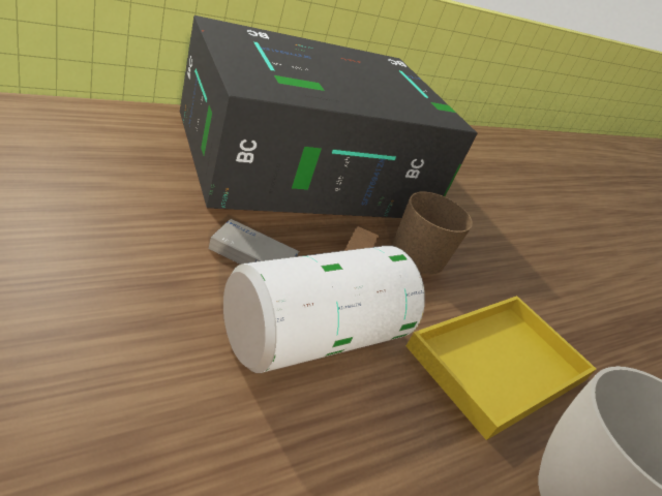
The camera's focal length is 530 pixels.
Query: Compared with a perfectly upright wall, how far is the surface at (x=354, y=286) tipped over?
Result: 63°
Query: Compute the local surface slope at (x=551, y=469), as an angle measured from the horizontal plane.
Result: 78°
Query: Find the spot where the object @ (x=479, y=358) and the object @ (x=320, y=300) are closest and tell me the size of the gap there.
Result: 0.6 centimeters
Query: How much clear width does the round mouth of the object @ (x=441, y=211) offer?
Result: 5.6 centimeters
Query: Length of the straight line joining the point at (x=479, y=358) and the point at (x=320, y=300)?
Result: 15.9 centimeters
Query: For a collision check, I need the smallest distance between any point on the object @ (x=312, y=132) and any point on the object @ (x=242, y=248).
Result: 3.0 centimeters
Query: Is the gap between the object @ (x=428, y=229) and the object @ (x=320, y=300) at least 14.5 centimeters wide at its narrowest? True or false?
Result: False
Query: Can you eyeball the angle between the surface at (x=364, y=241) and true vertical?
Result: 90°
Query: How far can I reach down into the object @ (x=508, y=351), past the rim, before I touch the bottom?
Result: 1.2 centimeters
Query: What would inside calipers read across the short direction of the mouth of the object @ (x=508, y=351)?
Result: 7.8 centimeters
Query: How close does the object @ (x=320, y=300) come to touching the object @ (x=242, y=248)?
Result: 2.5 centimeters
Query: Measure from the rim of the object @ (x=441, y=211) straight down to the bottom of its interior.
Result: 4.6 centimeters
